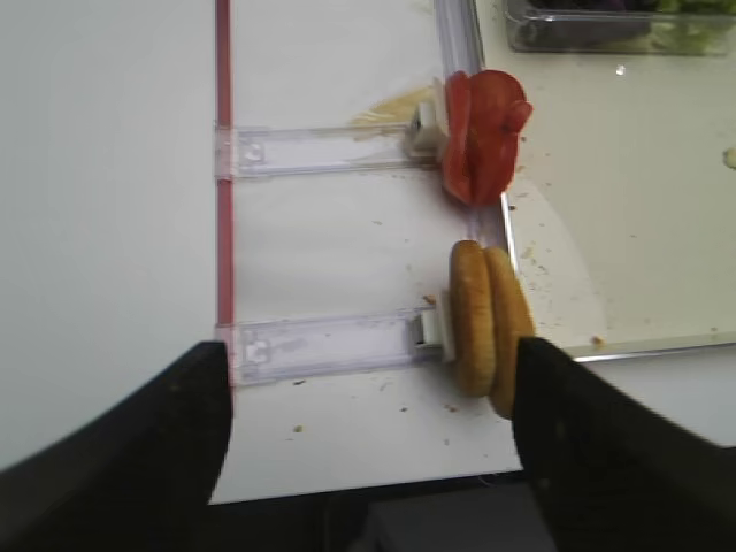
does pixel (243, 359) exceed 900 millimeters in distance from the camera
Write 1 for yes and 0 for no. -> 0
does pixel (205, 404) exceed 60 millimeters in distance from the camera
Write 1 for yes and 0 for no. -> 1
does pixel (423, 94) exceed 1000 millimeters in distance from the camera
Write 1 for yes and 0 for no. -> 0
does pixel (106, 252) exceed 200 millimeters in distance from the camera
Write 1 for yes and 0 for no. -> 1
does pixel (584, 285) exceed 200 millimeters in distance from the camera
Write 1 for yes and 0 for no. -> 1
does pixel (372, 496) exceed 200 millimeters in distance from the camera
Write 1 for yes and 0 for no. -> 1
